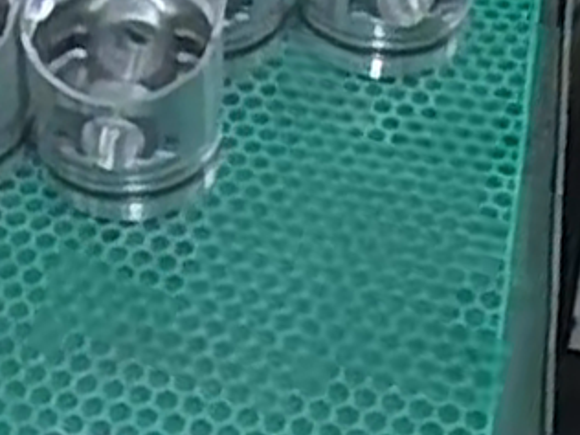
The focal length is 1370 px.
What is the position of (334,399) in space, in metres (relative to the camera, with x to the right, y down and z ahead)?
(0.020, 0.080, 0.605)

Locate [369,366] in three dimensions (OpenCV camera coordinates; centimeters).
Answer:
(3.6, 6.7, 62.4)

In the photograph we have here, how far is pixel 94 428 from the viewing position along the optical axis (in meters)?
0.59

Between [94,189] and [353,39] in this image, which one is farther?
[353,39]

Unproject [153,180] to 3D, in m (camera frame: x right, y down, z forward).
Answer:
(-0.067, -0.018, 0.674)

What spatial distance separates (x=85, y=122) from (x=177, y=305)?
96 mm

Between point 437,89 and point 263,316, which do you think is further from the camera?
point 437,89

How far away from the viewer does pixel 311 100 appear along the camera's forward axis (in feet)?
2.48

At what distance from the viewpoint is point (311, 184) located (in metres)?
0.70

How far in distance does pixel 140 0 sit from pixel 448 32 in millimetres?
187

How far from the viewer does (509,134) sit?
2.402 feet

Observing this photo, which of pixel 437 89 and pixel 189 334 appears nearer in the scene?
pixel 189 334

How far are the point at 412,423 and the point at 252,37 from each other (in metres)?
0.26

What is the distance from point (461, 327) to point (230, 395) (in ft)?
0.37

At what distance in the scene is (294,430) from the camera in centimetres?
59.1

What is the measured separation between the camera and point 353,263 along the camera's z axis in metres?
0.66

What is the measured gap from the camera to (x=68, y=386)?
1.976 feet

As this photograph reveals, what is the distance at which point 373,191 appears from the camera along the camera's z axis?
70.0 centimetres

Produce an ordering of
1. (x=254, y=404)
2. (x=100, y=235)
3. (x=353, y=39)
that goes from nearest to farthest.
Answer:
(x=254, y=404), (x=100, y=235), (x=353, y=39)

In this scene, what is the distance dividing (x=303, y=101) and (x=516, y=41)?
0.13 m

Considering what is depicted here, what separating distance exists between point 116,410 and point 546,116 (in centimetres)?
30.4

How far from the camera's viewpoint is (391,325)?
637 mm

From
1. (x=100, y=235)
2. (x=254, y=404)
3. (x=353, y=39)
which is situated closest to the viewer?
(x=254, y=404)
